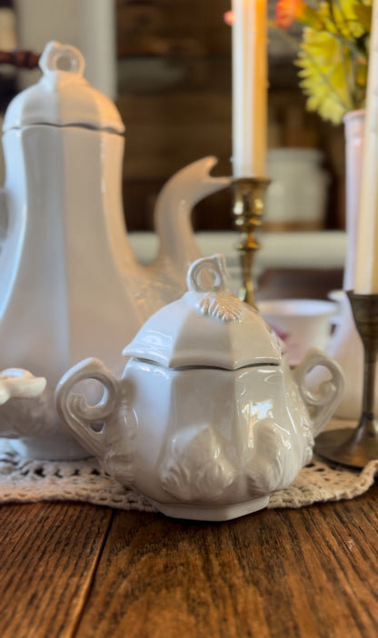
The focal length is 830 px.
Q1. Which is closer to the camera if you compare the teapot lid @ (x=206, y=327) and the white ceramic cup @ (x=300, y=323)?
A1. The teapot lid, it seems.

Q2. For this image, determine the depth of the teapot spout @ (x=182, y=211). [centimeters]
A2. Maybe 67.3 cm.

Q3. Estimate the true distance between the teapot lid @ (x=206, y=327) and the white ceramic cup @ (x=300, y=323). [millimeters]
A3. Just about 242 mm.

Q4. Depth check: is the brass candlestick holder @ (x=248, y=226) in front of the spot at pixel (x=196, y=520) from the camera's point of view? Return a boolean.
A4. false

